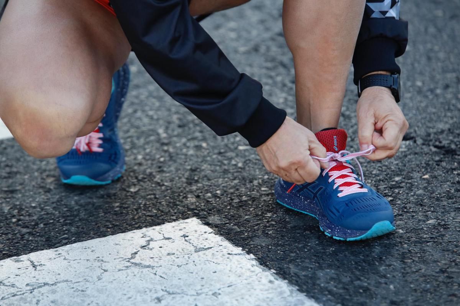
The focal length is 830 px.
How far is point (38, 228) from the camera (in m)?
1.368
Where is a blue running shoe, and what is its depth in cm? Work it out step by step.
Position in the image: (339, 195)
Edge pixels: (316, 136), (379, 235)
Size in pixels = sqrt((379 - 316)^2 + (235 - 136)^2) = 117 px
Actual size ≈ 18.0 cm
Depth = focal length * actual size / size in pixels = 830 * 18.0 / 117 = 127.7 cm
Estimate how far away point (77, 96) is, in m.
1.249
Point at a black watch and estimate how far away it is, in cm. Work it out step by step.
Position in the image: (382, 82)
Edge pixels: (358, 81), (400, 85)
Size in pixels = sqrt((400 - 358)^2 + (85 - 81)^2) = 42 px
Actual size ≈ 6.8 cm
Depth = focal length * actual size / size in pixels = 830 * 6.8 / 42 = 134.4 cm
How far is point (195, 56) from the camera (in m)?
1.149
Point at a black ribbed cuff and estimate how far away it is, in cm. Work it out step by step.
Position in the image: (262, 123)
Edge pixels: (248, 141), (276, 107)
Size in pixels = sqrt((276 - 248)^2 + (141 - 107)^2) = 44 px
Actual size ≈ 6.4 cm
Depth = focal length * actual size / size in pixels = 830 * 6.4 / 44 = 120.7 cm
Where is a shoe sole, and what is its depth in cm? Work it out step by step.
Position in the image: (366, 235)
Edge pixels: (276, 201), (394, 229)
Size in pixels = sqrt((394 - 276)^2 + (229 - 201)^2) = 121 px
Actual size ≈ 17.9 cm
Depth = focal length * actual size / size in pixels = 830 * 17.9 / 121 = 122.8 cm
